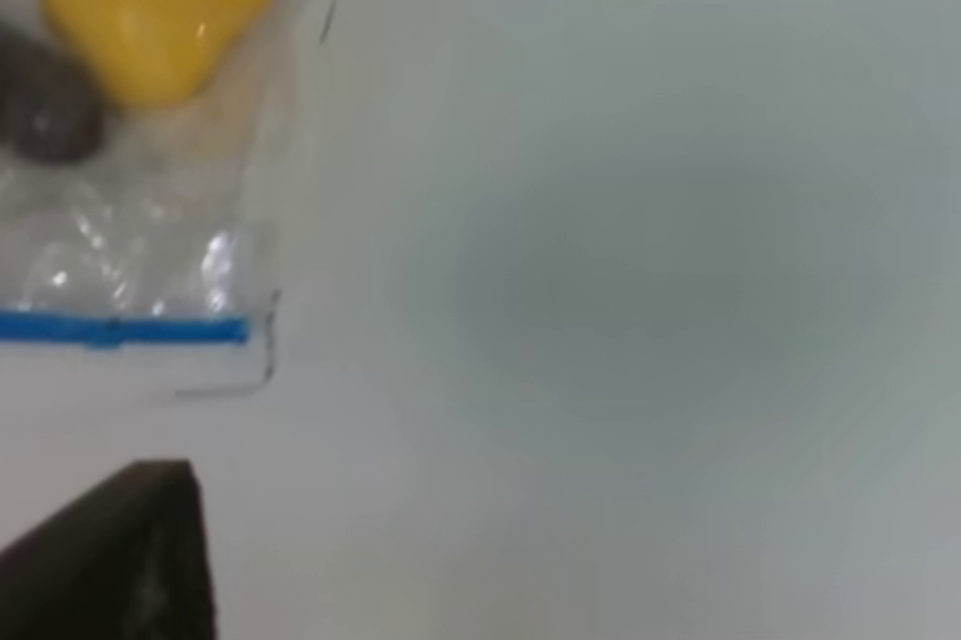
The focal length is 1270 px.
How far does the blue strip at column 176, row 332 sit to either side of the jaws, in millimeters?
Left: 167 millimeters
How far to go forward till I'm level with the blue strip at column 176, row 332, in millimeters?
300 millimeters
